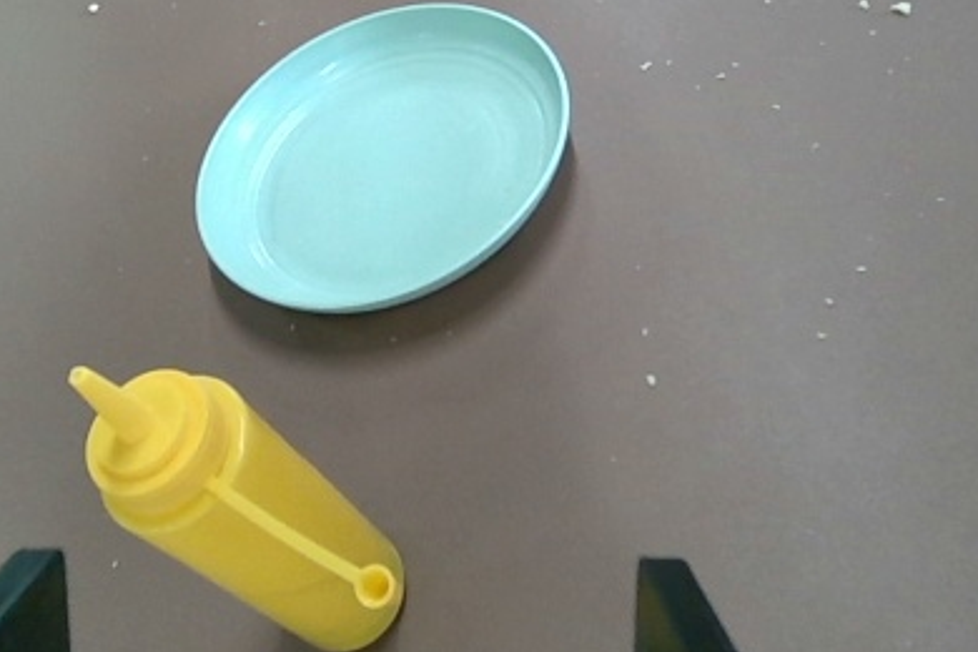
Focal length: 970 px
measured fingertip distance to the yellow squeeze bottle at (194, 472):
4 in
EE vertical move in image to aim at the plate at (394, 151):
up
gripper advance to level with the plate at (394, 151):
14 in
